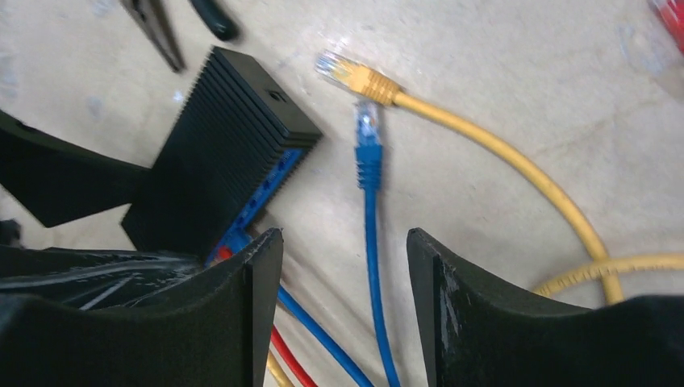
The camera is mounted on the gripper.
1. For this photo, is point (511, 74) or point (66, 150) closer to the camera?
point (511, 74)
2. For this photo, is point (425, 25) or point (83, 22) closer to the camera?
point (425, 25)
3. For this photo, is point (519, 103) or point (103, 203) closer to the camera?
point (519, 103)
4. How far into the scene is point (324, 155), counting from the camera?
19.3cm
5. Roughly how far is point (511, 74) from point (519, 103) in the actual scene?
1.3cm
